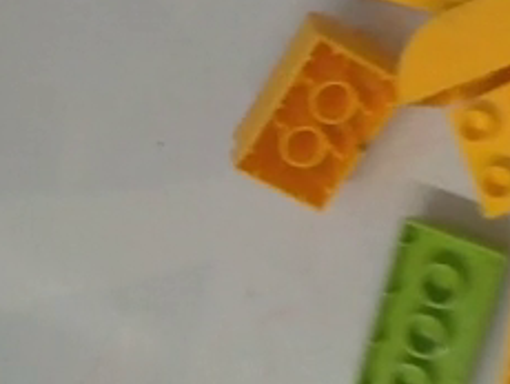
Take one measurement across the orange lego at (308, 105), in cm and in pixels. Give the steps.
Physical span ≈ 3.4 cm
Edge pixels: (269, 81), (368, 143)
Span in the image = √((368 - 269)² + (143 - 81)²) = 117 px
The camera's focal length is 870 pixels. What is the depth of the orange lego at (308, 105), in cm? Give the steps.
Depth = focal length · physical span / span in the image = 870 · 3.4 / 117 = 25.3 cm
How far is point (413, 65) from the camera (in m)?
0.229
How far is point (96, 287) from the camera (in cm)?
33.8
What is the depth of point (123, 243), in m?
0.328
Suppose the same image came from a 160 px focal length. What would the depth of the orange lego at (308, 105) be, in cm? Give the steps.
Depth = focal length · physical span / span in the image = 160 · 3.4 / 117 = 4.6 cm
